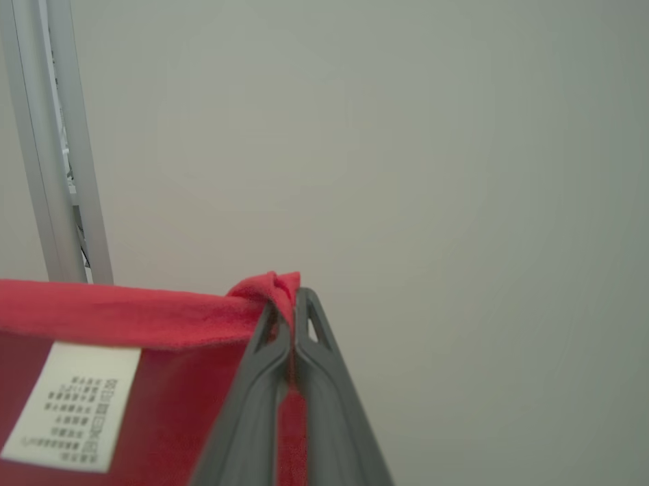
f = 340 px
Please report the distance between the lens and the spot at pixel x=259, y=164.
It's about 355 millimetres away.

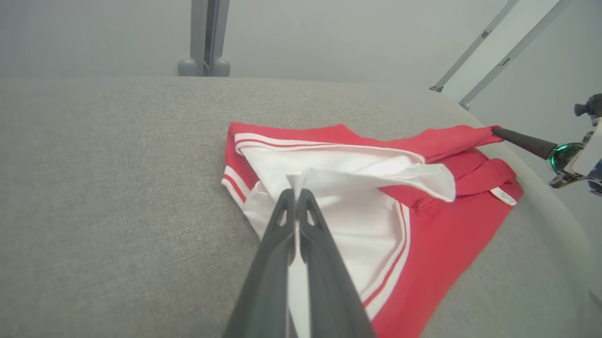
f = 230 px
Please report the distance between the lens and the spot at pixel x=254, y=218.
It's about 159 millimetres away.

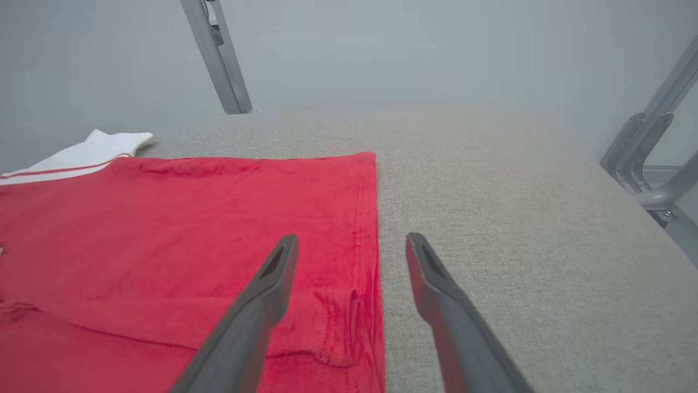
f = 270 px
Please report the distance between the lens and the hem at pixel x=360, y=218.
It's about 219 millimetres away.

